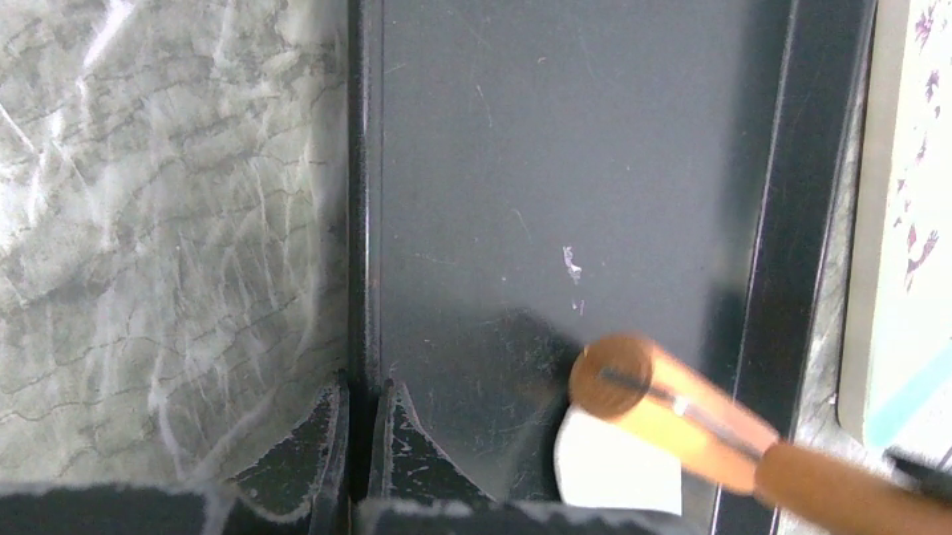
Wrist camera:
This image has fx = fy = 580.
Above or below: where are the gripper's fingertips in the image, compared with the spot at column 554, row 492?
Above.
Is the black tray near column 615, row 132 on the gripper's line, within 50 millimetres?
No.
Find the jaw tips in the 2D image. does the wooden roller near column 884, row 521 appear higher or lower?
Lower.
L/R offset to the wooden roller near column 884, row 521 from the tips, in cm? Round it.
13 centimetres right.
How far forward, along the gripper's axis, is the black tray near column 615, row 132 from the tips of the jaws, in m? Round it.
0.09 metres.
